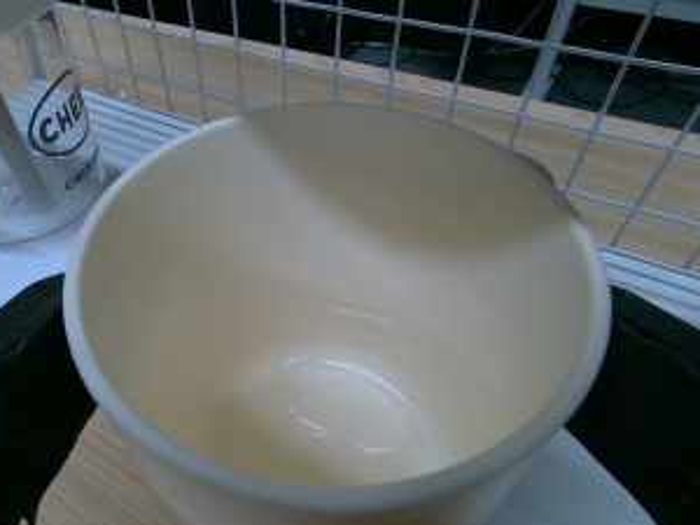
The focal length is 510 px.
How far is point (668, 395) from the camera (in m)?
0.067
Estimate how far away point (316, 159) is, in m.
0.110
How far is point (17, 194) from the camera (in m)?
0.192
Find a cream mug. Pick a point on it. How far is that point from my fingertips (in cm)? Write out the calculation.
Where the fingertips would meet: pixel (319, 309), depth ≈ 11.2 cm
Cream mug: pixel (337, 292), depth ≈ 13.8 cm
Forward = object depth − fingertip depth = 13.8 − 11.2 = 2.6 cm
Right of the fingertips ≈ 0.7 cm
Down from the fingertips ≈ -0.3 cm
Total distance = √(forward² + right² + down²) = √(2.6² + 0.7² + (-0.3)²) = 2.7 cm
